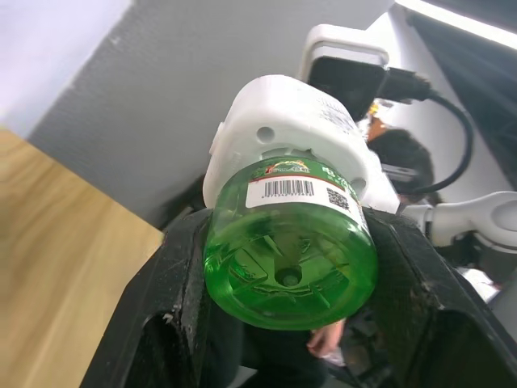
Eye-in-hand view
What's the translucent green liquid bottle's width?
A) 1.6 cm
B) 2.4 cm
C) 3.8 cm
D) 6.0 cm
-> C
Give me the depth of the translucent green liquid bottle.
A) 15.6 cm
B) 31.6 cm
C) 3.8 cm
D) 7.7 cm
-> D
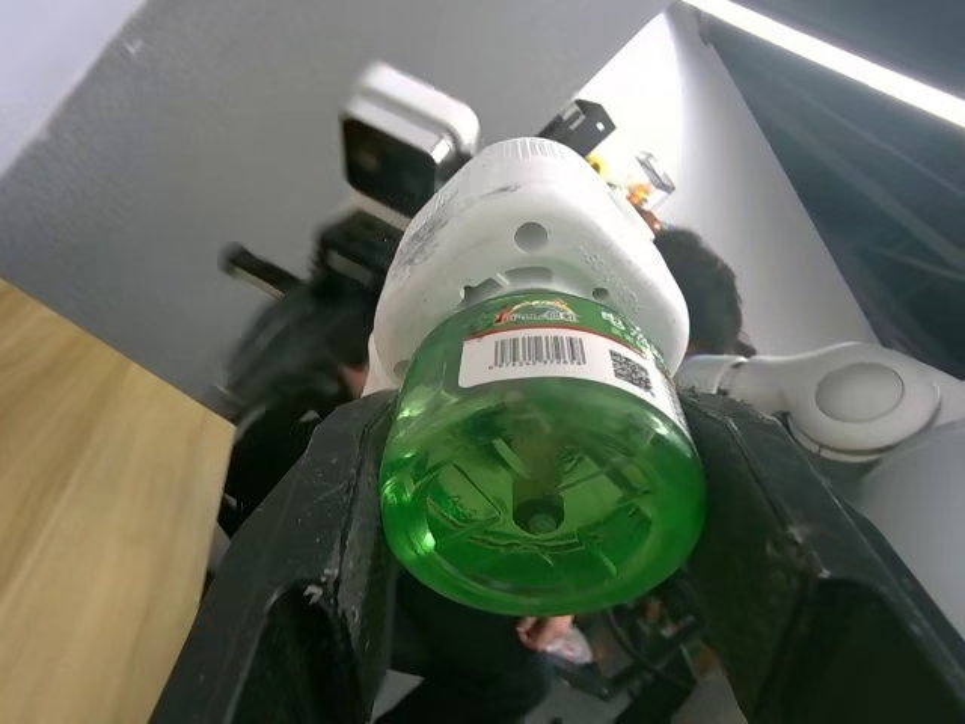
Give me the depth of the translucent green liquid bottle.
A) 12.2 cm
B) 7.7 cm
-> B
